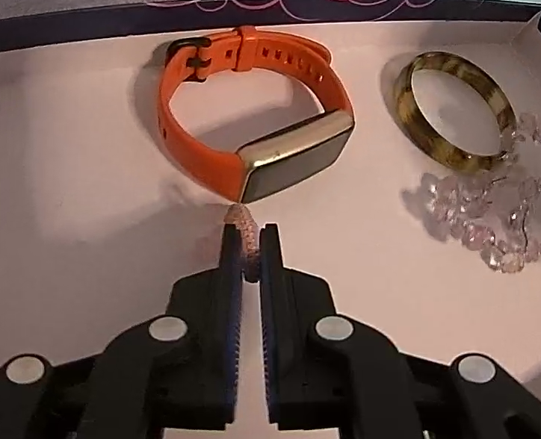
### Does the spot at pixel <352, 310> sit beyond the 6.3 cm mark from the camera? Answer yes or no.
yes

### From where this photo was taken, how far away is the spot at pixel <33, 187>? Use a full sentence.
The spot at pixel <33, 187> lies at roughly 13.3 cm from the camera.

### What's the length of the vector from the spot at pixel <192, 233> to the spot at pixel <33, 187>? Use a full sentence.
In the real scene, the spot at pixel <192, 233> and the spot at pixel <33, 187> are separated by 5.3 cm, point to point.

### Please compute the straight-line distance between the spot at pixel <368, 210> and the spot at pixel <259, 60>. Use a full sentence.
The distance separating the spot at pixel <368, 210> and the spot at pixel <259, 60> is roughly 7.0 cm.

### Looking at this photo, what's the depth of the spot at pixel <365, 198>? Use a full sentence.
The depth of the spot at pixel <365, 198> is 16.1 cm.

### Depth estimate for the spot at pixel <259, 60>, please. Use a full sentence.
Measured from the camera, the spot at pixel <259, 60> is 16.7 cm away.

